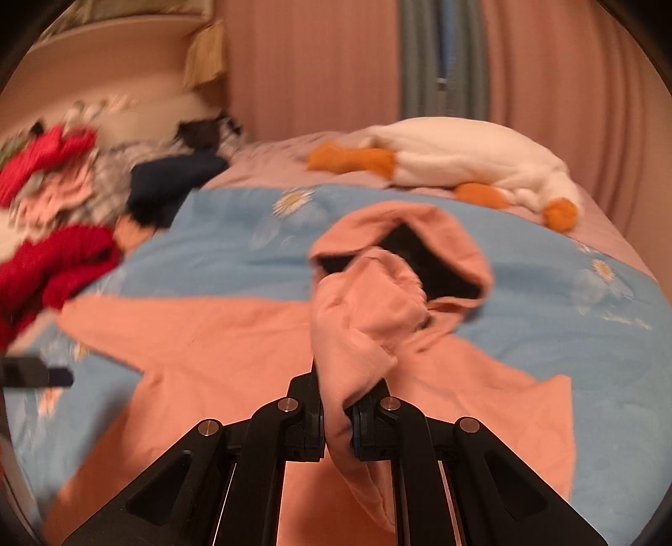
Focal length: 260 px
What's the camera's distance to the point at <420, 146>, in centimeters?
44.7cm
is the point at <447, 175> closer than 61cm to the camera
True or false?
true
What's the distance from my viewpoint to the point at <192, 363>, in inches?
9.3in
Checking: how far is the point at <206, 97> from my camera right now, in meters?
1.030m
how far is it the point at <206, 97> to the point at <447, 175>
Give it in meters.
1.394m
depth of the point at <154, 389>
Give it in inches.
8.2in
